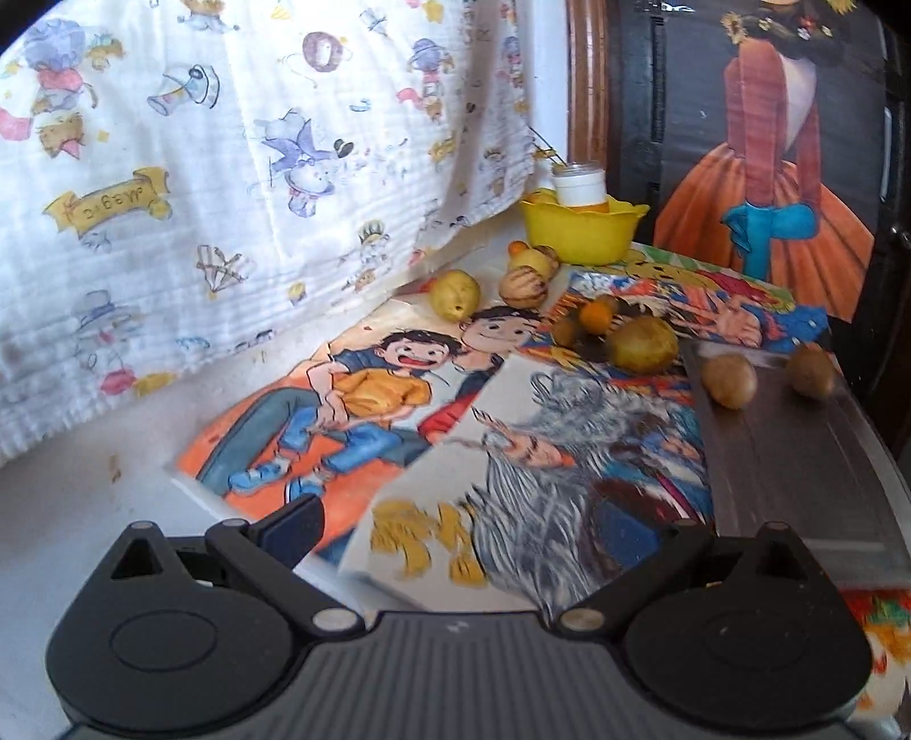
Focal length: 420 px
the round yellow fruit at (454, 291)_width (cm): 5.4
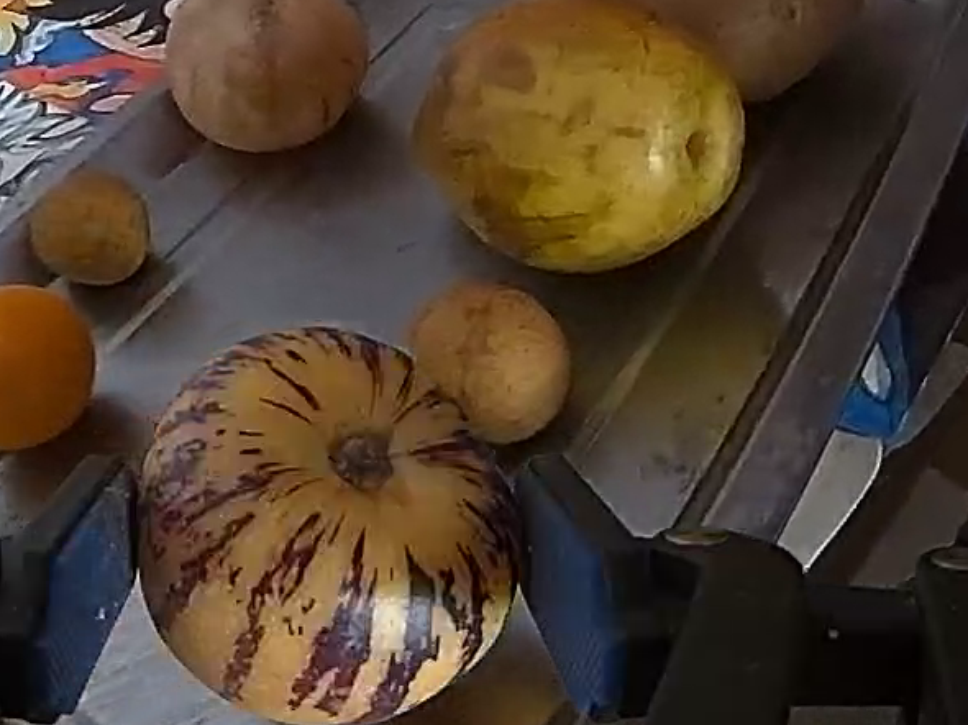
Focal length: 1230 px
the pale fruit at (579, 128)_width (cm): 5.3
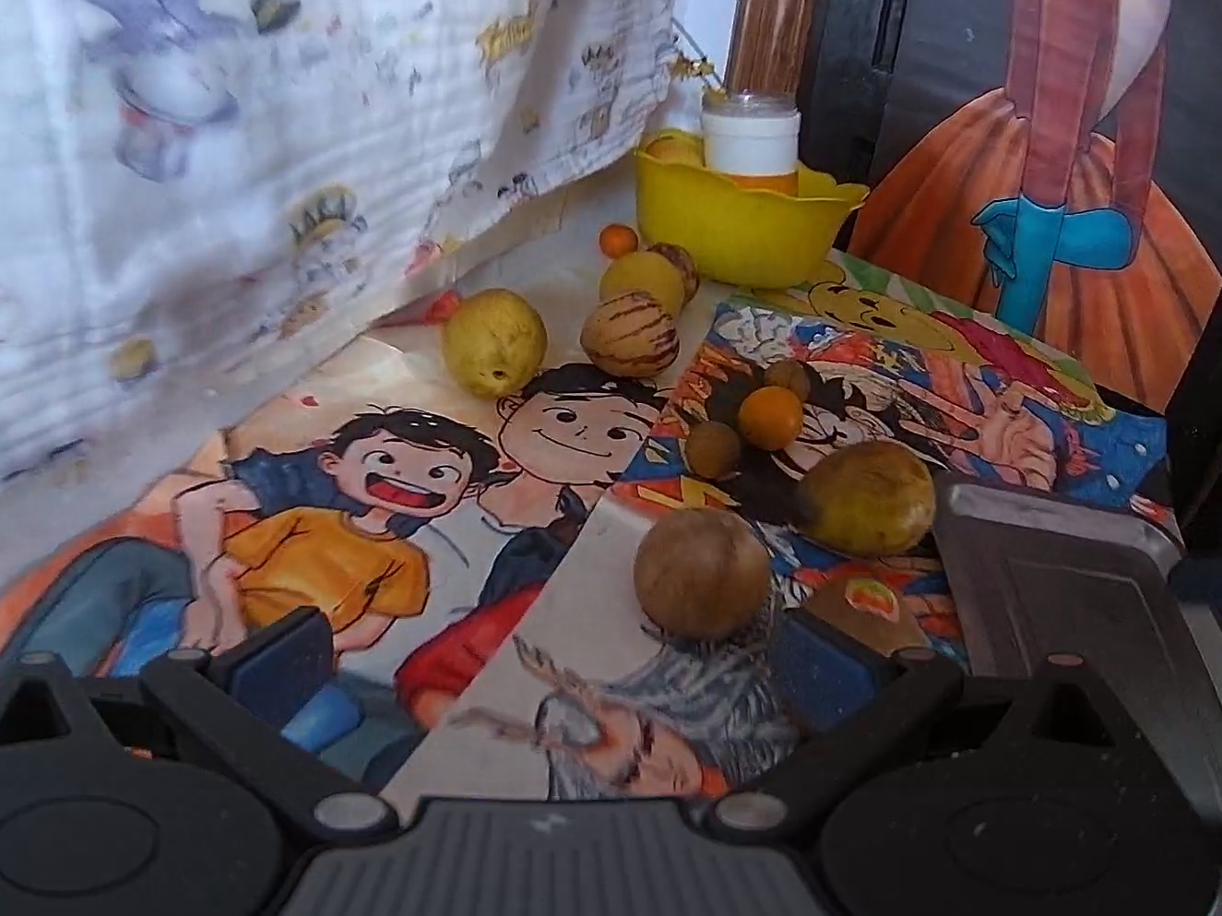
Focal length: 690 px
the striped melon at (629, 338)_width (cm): 4.9
